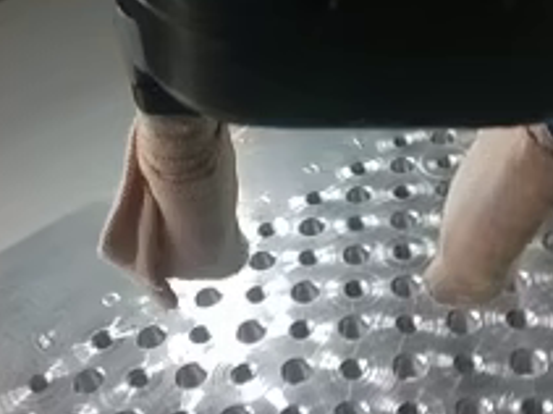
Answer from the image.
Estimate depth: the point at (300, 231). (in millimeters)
246mm

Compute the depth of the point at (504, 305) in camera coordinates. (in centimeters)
20.8cm

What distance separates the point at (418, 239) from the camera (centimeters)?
23.4cm

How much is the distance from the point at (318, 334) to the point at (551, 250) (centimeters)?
7.0cm

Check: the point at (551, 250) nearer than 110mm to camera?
No

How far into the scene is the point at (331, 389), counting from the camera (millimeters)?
198mm

